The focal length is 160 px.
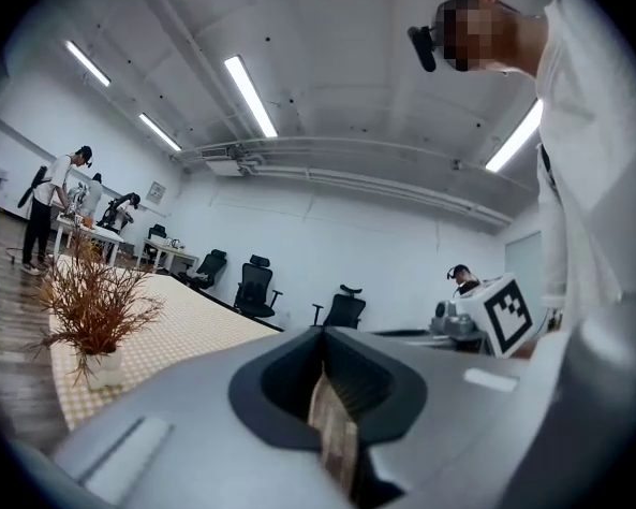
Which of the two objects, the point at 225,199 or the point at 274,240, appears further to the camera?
the point at 225,199

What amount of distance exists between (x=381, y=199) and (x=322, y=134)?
1.654 meters

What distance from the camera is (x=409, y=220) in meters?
2.563

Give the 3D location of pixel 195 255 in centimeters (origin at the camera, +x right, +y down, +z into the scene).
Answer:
(-274.9, 4.3, 313.7)

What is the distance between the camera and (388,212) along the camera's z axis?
265.4 centimetres

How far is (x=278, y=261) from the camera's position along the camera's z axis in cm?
278.0

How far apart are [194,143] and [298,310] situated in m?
4.608

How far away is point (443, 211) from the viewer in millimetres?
2484

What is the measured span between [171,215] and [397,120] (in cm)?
583.7

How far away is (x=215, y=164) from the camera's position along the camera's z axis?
9.685 ft

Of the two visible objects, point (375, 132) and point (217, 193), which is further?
point (217, 193)

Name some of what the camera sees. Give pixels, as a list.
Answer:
- plant (94,307)

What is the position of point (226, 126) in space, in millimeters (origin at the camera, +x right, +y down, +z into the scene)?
(-1834, -2543, 2421)

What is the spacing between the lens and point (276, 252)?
2.819 metres

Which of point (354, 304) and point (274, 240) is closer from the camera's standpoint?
point (354, 304)

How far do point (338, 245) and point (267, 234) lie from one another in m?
1.329

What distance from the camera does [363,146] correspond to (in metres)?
2.504

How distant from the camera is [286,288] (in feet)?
8.694
